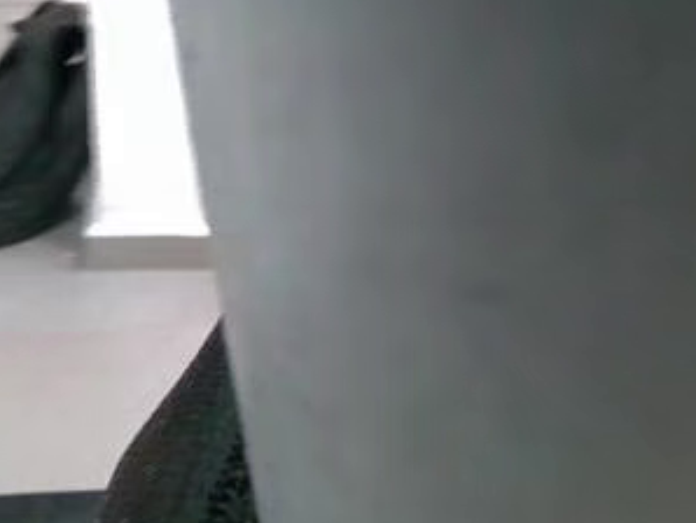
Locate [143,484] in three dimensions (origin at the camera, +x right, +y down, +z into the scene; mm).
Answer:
(-14, 15, 70)

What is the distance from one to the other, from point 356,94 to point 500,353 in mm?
16

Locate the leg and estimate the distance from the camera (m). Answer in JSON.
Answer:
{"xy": [648, 122], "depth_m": 0.041}

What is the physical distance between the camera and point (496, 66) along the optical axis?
42mm

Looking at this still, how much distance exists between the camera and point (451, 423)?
54mm

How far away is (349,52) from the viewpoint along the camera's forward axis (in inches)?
1.81

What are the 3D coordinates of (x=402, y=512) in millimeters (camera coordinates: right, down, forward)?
(3, 15, 60)

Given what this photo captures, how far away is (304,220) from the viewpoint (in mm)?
53

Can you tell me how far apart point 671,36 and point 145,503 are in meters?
0.048

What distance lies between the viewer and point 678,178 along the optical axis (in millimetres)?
42

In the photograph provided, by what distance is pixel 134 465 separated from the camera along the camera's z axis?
0.237 ft

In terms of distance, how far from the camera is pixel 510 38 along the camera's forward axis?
4.1cm

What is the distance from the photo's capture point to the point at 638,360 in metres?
0.048
